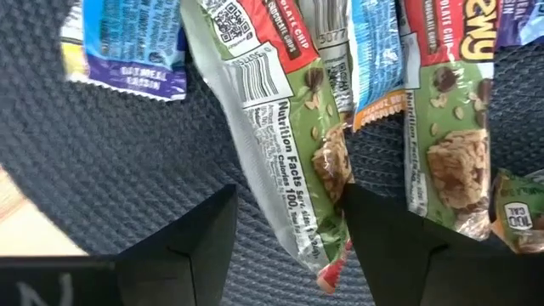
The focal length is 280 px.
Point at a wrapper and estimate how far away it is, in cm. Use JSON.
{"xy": [123, 43], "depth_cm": 8.6}
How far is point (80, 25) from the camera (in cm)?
8.2
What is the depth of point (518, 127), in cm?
11.8
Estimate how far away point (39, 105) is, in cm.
10.3
